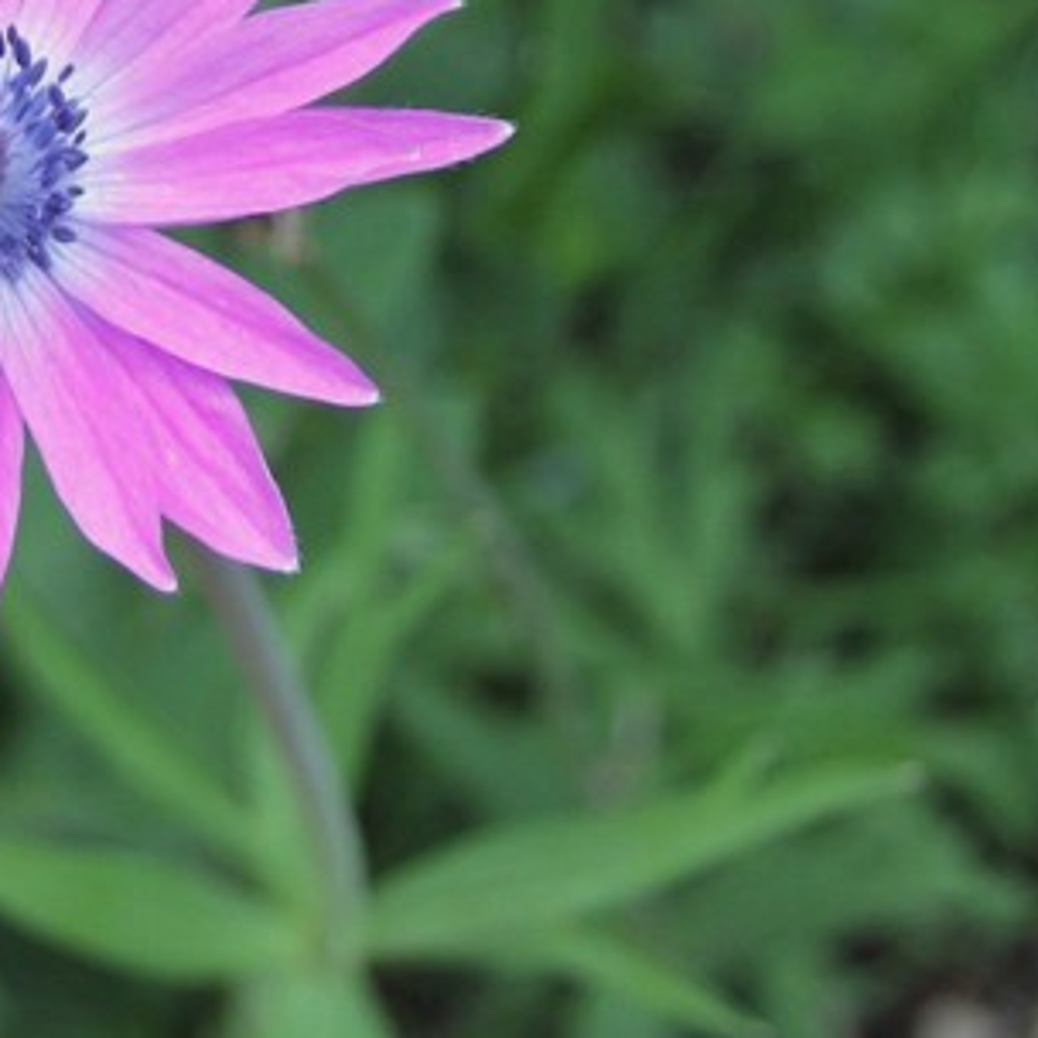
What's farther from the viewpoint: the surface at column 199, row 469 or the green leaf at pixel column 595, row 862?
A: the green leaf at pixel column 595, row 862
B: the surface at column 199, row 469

A

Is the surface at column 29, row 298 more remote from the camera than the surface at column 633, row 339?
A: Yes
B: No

B

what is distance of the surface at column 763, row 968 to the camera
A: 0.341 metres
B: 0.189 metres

A

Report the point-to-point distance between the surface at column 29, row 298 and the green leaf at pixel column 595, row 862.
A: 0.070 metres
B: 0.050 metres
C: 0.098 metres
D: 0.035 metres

A

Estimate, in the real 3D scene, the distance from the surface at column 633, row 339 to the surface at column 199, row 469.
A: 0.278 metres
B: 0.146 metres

B

